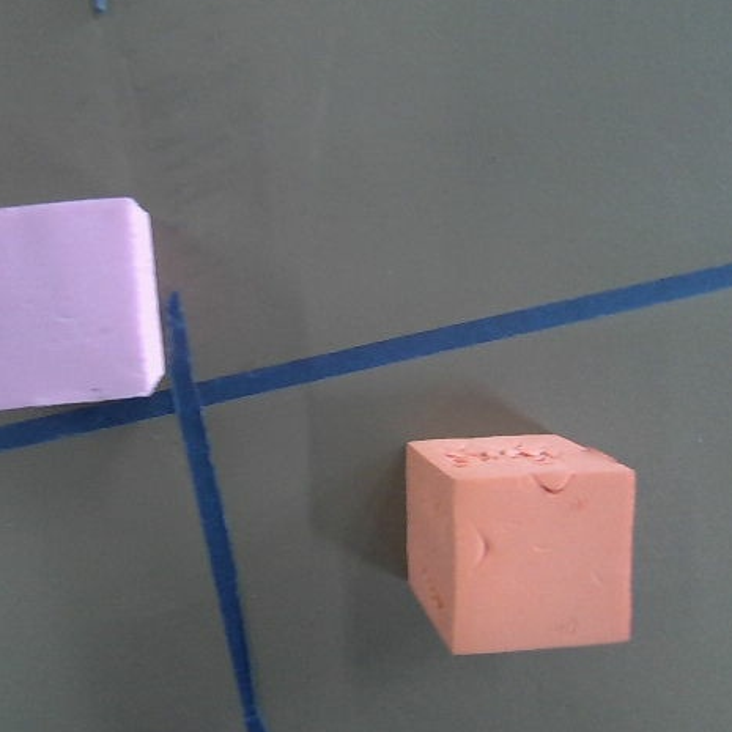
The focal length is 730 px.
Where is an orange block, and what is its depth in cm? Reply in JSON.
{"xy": [518, 517], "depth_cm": 23.8}
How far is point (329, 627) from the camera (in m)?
0.299
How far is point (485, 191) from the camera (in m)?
0.284
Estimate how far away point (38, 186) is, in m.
0.269
